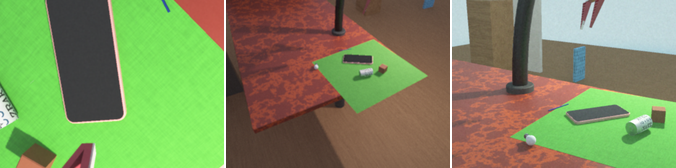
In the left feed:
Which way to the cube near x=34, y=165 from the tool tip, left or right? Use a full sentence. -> To bring the tool in line with the cube near x=34, y=165, nudge it left.
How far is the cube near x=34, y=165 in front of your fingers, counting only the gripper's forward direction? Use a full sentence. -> The forward distance from the fingertips along the gripper's axis to the cube near x=34, y=165 is 15.7 cm.
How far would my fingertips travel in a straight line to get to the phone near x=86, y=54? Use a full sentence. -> The separation between the fingertips and the phone near x=86, y=54 measures 23.3 cm.
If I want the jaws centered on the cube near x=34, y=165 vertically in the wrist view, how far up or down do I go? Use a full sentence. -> Aligning the fingers with the cube near x=34, y=165, as seen in the wrist camera, takes a vertical move of 18.0 cm down.
